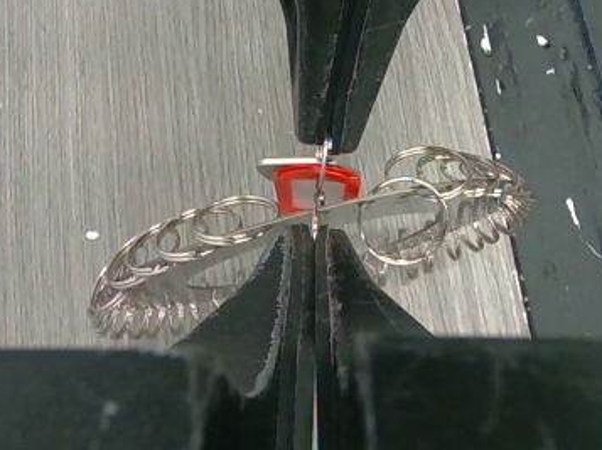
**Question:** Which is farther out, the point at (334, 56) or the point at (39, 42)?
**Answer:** point at (39, 42)

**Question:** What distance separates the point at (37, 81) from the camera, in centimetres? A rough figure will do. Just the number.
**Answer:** 32

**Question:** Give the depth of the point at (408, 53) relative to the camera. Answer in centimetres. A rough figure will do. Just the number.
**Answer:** 32

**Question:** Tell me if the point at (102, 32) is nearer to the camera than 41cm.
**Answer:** yes

